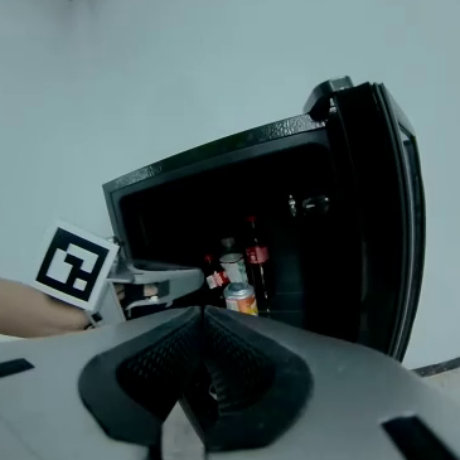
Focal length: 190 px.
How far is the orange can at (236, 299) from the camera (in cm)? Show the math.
Real size ≈ 6.5 cm
Opposite edges: (224, 299), (256, 299)
Size in pixels = 256 - 224 = 32 px
Depth = focal length * real size / size in pixels = 190 * 6.5 / 32 = 38.6 cm
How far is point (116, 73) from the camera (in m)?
0.755
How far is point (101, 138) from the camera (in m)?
0.833
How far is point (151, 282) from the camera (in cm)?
19.3
